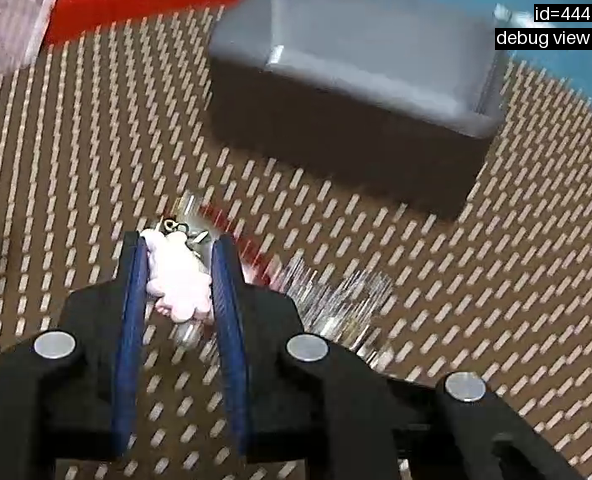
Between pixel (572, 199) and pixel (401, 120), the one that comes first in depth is pixel (401, 120).
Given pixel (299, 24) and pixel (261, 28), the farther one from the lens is pixel (299, 24).
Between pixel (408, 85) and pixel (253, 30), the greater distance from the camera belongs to pixel (408, 85).
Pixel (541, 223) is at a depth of 27.1 cm.
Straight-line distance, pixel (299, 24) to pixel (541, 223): 19.0 cm.
